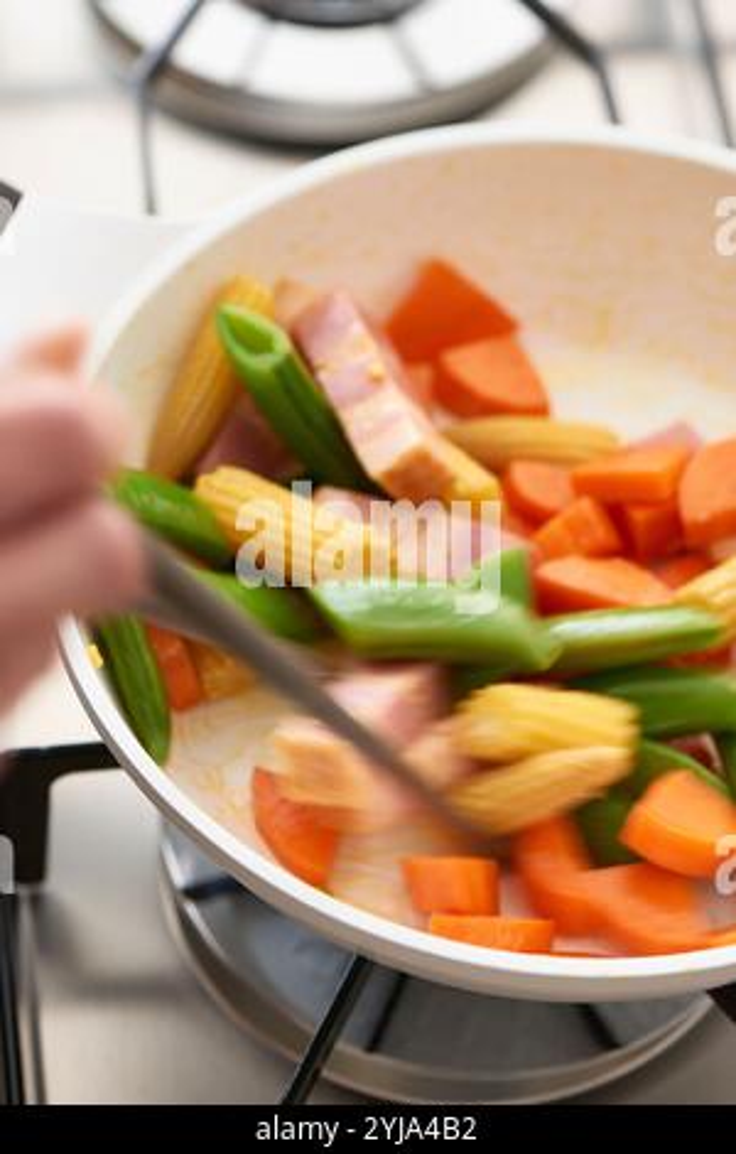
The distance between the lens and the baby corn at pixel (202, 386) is 0.738 m.
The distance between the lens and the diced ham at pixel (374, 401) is 0.732 m.
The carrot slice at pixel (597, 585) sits 0.722 m from the camera.
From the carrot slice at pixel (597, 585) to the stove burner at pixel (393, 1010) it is 0.119 m.
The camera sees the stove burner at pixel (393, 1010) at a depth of 0.702 m.
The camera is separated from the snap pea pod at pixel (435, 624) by 0.680 m.
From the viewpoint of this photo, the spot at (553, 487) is 0.748 m away.
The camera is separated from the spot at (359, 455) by 0.729 m.
